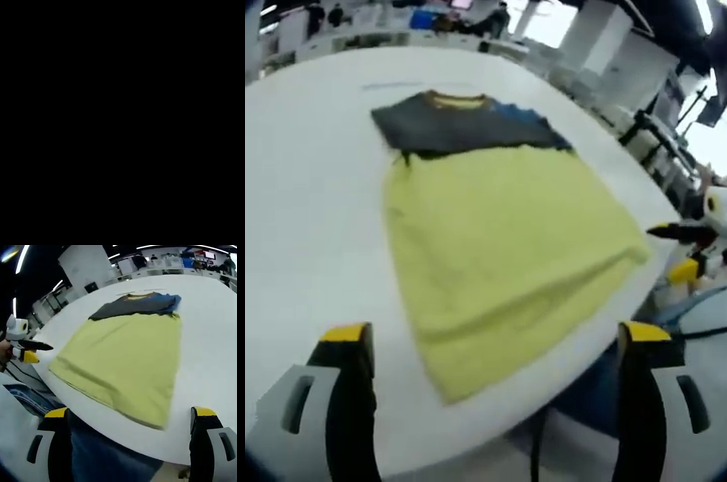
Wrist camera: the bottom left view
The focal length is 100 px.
estimated depth of the spot at pixel (193,350): 14.4 centimeters
the spot at pixel (157,314) distance from lens: 24.1 centimeters
the spot at pixel (52,416)/the spot at pixel (147,369) farther from lens: The spot at pixel (147,369)
Euclidean distance the spot at pixel (193,350) to the spot at pixel (147,369): 9.0 centimeters
distance camera to the spot at pixel (150,313): 25.6 centimeters
the spot at pixel (195,356) depth from viewpoint: 13.7 centimeters
the spot at pixel (207,321) camera distance: 16.5 centimeters
distance between the spot at pixel (207,321) and the spot at pixel (150,313): 15.4 centimeters
